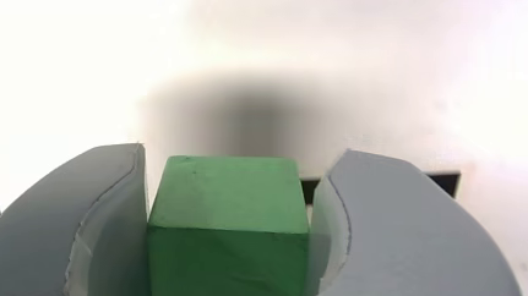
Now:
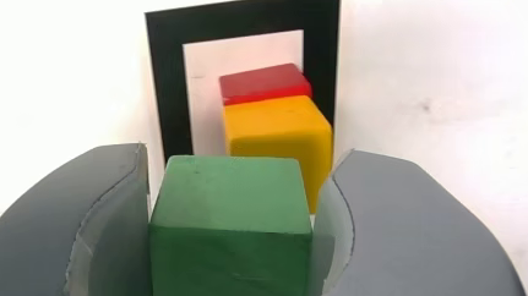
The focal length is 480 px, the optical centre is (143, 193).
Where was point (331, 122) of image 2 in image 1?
hidden
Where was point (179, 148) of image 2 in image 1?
hidden
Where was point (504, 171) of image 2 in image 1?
out of view
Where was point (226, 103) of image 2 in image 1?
hidden
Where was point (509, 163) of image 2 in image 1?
out of view
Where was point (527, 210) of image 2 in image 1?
out of view
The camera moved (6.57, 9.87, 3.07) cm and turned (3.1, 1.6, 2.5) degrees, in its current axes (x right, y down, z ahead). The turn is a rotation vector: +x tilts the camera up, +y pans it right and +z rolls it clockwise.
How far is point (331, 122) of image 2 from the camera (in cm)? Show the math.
Match in image 1: hidden, so can't triangulate
Estimated depth ≈ 26.6 cm
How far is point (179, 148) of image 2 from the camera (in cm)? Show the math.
Match in image 1: hidden, so can't triangulate
Estimated depth ≈ 28.0 cm
